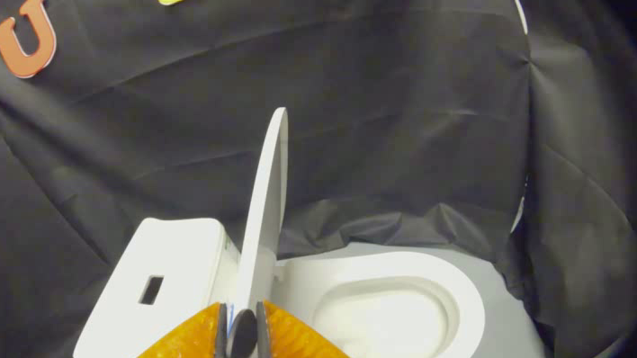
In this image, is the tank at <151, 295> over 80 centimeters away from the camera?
no
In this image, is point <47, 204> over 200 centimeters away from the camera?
no
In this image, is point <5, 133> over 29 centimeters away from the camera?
yes
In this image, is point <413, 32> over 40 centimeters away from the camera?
yes
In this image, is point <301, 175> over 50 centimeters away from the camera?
yes
